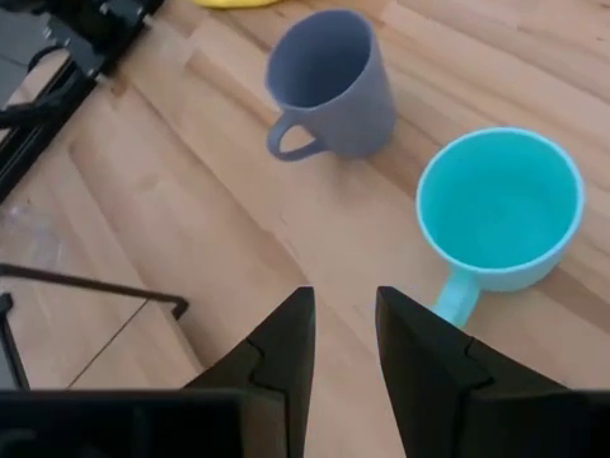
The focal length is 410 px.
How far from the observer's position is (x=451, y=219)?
0.984ft

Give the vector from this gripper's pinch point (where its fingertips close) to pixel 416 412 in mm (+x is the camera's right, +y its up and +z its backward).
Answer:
(8, -16, 30)

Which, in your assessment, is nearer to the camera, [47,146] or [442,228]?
[442,228]

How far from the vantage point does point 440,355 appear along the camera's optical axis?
69mm

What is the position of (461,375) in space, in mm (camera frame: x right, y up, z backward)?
(24, -22, -62)

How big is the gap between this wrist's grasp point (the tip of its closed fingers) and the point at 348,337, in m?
0.238

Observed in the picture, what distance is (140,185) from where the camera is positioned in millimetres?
505

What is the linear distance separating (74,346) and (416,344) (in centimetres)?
50.0

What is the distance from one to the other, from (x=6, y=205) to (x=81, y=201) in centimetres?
17.7

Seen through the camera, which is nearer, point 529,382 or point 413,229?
point 529,382

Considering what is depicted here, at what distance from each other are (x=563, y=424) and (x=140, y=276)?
0.467 meters

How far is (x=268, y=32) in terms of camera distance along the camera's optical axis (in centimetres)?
48.9

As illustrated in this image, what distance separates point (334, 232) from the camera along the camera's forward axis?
1.214 ft

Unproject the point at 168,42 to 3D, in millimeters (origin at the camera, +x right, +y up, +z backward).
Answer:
(-187, 255, -570)

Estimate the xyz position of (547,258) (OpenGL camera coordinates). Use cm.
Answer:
(12.7, -1.6, -21.3)

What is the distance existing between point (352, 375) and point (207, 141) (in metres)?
0.302

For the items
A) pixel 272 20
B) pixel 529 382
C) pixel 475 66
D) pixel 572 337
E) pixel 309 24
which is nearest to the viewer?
pixel 529 382

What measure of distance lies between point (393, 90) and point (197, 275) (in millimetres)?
264

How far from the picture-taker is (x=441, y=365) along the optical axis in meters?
0.067

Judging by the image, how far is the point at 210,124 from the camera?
1.589 feet

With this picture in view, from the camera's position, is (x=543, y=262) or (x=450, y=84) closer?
(x=543, y=262)

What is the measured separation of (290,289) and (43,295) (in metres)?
0.354

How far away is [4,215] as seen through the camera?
2.048 ft

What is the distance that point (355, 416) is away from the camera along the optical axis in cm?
31.5

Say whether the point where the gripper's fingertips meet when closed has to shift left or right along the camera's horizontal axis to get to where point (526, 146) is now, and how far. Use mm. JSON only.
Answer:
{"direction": "right", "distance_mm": 117}

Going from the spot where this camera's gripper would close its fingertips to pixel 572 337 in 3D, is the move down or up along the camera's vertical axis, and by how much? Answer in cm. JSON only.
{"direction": "down", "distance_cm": 5.3}

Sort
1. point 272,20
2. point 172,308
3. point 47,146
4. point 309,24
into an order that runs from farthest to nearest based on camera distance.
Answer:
point 47,146 > point 272,20 > point 172,308 > point 309,24
